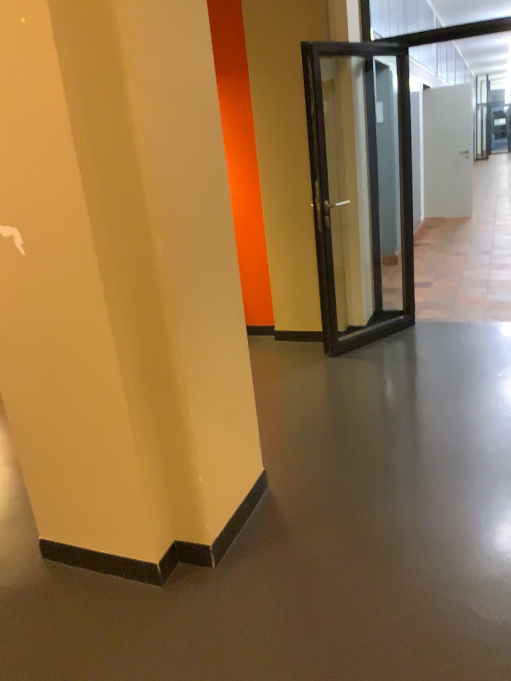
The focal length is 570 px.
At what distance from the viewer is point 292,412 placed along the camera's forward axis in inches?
127

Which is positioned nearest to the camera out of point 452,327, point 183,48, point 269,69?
point 183,48

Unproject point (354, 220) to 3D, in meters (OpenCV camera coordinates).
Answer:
(0.73, -0.82, 4.18)

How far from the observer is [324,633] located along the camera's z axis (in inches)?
68.4

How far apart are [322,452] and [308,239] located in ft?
6.03

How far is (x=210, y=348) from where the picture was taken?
2.07 m

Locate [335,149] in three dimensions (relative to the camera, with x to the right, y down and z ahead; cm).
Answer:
(56, -127, 394)

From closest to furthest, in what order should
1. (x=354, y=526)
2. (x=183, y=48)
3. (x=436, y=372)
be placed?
(x=183, y=48) → (x=354, y=526) → (x=436, y=372)

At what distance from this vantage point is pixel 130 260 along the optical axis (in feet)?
5.83

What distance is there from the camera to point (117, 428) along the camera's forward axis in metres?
1.87

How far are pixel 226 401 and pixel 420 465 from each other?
99cm

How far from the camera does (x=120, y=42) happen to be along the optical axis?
1.57 meters

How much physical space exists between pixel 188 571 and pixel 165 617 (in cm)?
22

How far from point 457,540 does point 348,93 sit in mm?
2978

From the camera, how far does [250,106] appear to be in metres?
4.00

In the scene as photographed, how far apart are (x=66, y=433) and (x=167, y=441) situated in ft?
1.16

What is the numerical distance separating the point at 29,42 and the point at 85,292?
693 mm

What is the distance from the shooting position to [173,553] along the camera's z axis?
6.95 ft

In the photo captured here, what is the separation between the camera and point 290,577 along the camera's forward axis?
1983 millimetres

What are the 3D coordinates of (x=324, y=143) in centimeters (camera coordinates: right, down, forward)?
(48, -129, 388)

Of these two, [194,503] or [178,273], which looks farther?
[194,503]

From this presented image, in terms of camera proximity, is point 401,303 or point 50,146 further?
point 401,303

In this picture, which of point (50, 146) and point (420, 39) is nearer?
point (50, 146)
